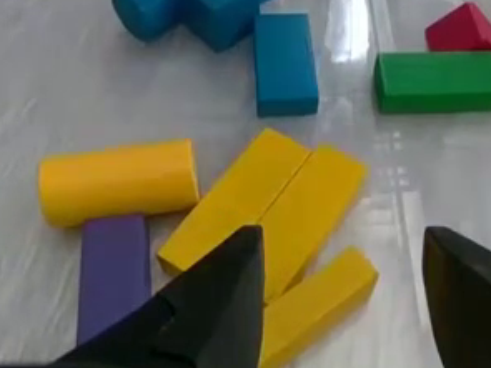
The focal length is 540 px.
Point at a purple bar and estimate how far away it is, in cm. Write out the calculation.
Location: (114, 273)
Edge pixels: (79, 280), (150, 280)
Span in pixels = 150 - 79 = 71 px
True span ~ 2.7 cm
Distance = focal length * true span / span in pixels = 540 * 2.7 / 71 = 20.5 cm
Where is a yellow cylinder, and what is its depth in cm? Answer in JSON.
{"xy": [119, 179], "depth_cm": 21.4}
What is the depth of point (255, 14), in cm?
29.0
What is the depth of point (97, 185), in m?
0.212
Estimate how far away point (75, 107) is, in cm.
26.9
